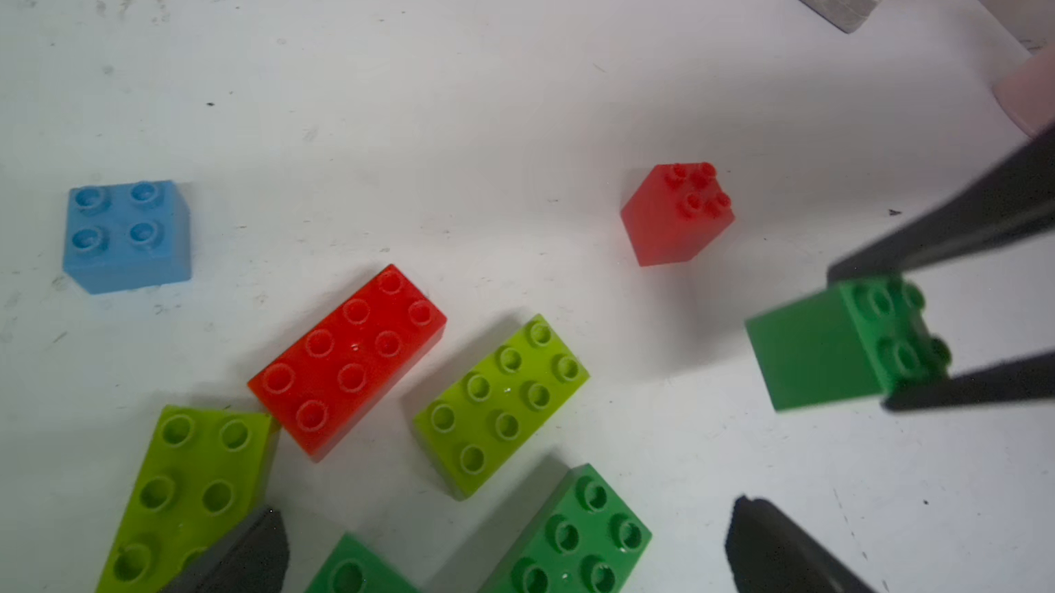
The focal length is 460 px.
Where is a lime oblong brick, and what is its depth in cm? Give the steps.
Location: (491, 410)
Edges: (434, 462), (570, 350)
Size in pixels = √((570 − 434)² + (462 − 350)²) = 176 px
True size ≈ 6.4 cm
Distance = focal length × true size / size in pixels = 460 × 6.4 / 176 = 16.7 cm
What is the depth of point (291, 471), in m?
0.160
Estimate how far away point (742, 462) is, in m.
0.204
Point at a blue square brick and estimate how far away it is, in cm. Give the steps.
Location: (126, 227)
Edges: (121, 184), (130, 289)
Size in pixels = √((130 − 121)² + (289 − 184)²) = 105 px
True size ≈ 3.6 cm
Distance = focal length × true size / size in pixels = 460 × 3.6 / 105 = 15.8 cm
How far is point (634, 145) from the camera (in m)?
0.278
